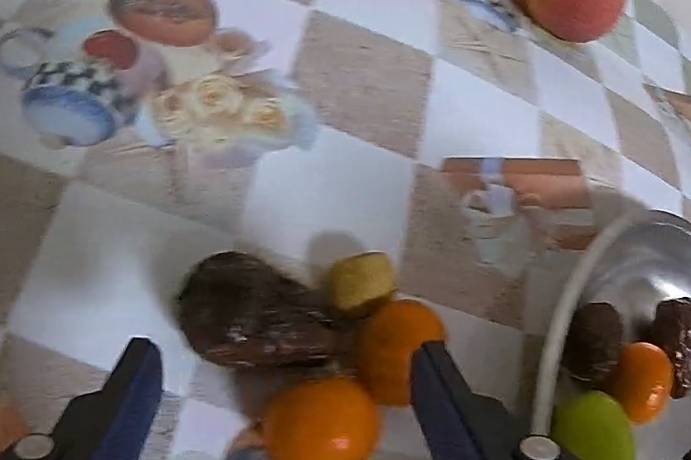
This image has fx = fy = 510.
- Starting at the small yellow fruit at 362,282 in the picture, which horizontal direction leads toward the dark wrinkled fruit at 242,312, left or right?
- Left.
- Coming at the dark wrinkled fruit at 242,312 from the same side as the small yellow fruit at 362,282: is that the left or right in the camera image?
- Right.
